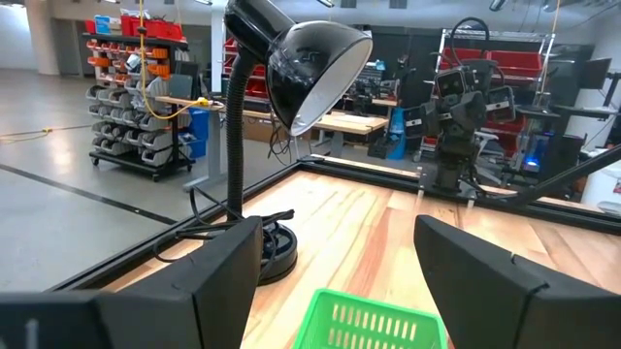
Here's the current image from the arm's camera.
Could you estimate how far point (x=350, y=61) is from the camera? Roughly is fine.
approximately 14 inches

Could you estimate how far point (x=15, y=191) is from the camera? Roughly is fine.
approximately 95 inches

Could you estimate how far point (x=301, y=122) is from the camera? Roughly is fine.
approximately 14 inches

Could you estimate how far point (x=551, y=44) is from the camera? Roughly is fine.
approximately 159 inches

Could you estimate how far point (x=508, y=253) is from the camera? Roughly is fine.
approximately 3 inches

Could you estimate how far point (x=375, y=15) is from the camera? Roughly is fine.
approximately 188 inches

